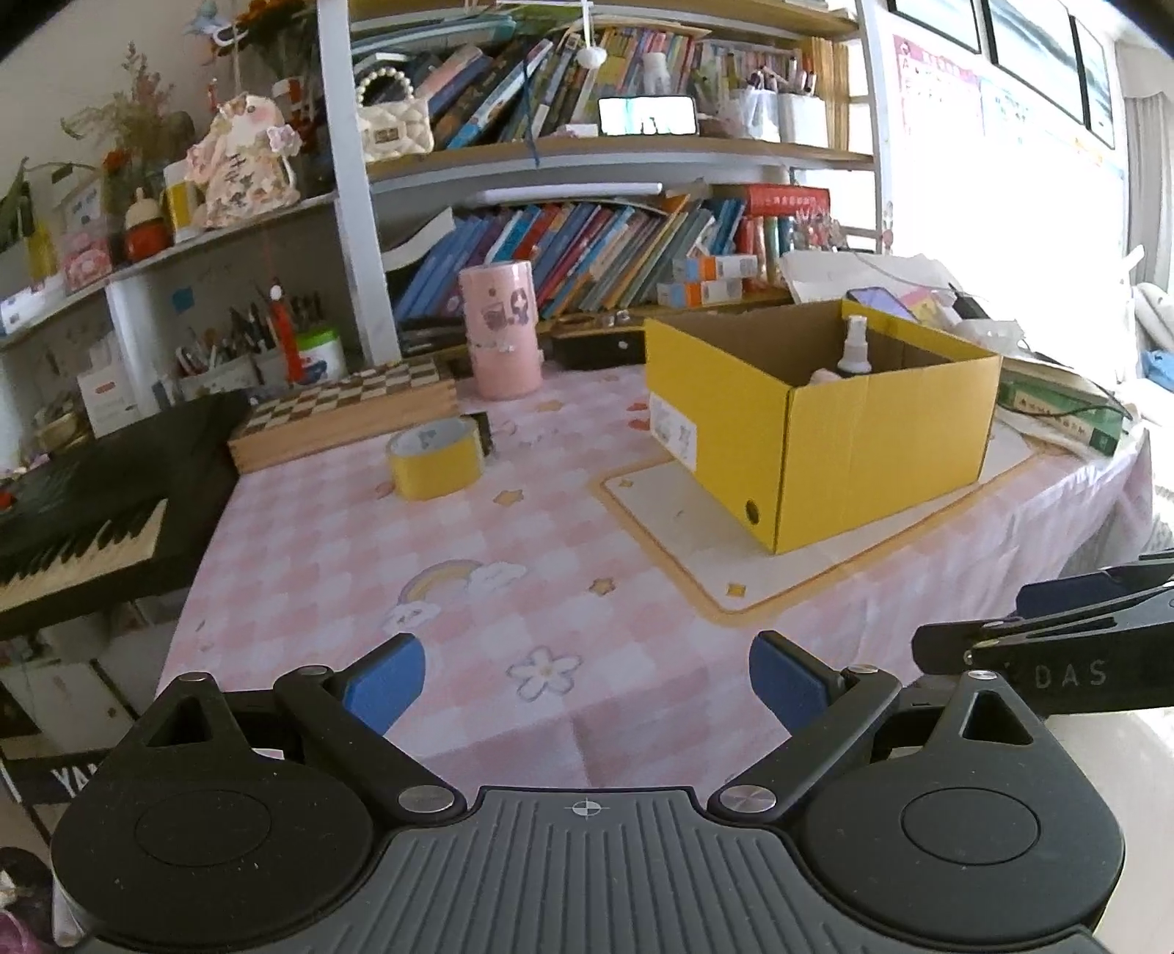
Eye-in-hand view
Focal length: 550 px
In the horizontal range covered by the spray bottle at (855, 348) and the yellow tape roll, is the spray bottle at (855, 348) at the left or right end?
right
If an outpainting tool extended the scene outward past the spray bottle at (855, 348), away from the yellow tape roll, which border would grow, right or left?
right
